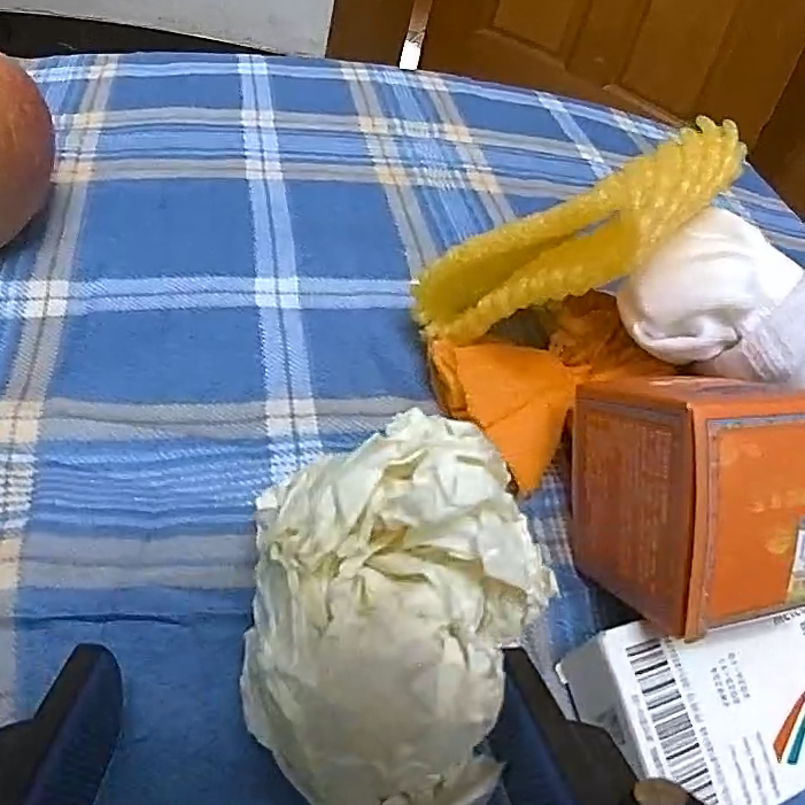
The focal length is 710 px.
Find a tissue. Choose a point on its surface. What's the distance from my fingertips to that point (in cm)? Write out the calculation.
Where the fingertips would meet: at (308, 660), depth ≈ 13.1 cm
Tissue: at (397, 574), depth ≈ 9.8 cm
Forward = object depth − fingertip depth = 9.8 − 13.1 = -3.3 cm
Right of the fingertips ≈ 1.3 cm
Down from the fingertips ≈ -2.1 cm
Straight-line distance = √(forward² + right² + down²) = √((-3.3)² + 1.3² + (-2.1)²) = 4.1 cm
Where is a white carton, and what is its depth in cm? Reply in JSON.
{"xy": [742, 713], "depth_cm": 11.9}
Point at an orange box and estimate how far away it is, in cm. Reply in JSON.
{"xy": [710, 490], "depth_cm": 10.6}
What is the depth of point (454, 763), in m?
0.10
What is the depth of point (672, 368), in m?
0.16
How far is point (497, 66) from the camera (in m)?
1.37
